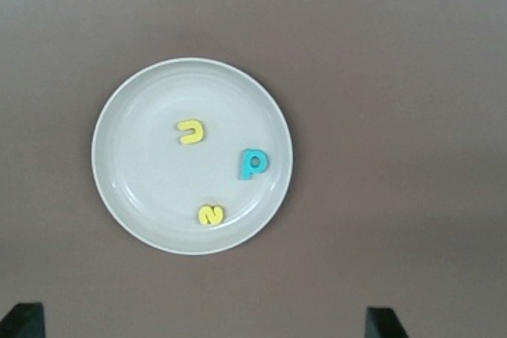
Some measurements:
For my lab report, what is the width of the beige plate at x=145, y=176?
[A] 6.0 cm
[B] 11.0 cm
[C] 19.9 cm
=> [C]
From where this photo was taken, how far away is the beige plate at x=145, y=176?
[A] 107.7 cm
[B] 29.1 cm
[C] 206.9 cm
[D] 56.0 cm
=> [D]
